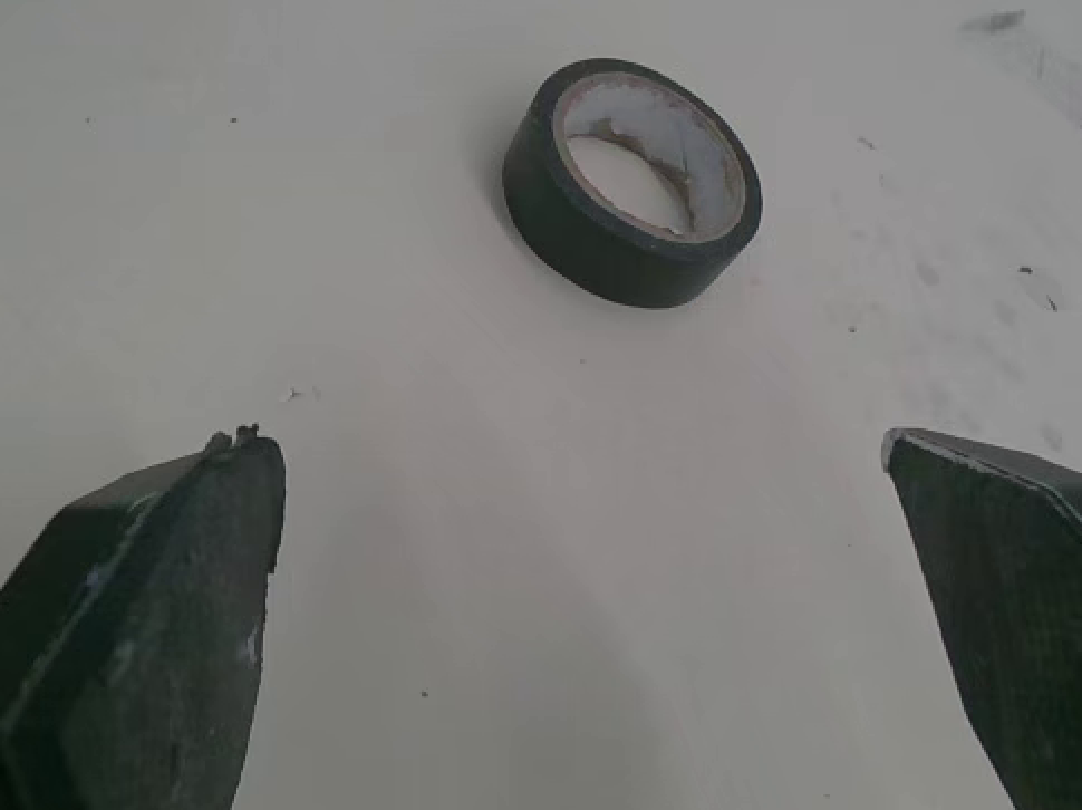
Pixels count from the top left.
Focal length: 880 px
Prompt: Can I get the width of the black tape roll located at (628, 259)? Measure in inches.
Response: 2.0 in or so.

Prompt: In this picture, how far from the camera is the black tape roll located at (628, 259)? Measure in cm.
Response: 16.7 cm from the camera.

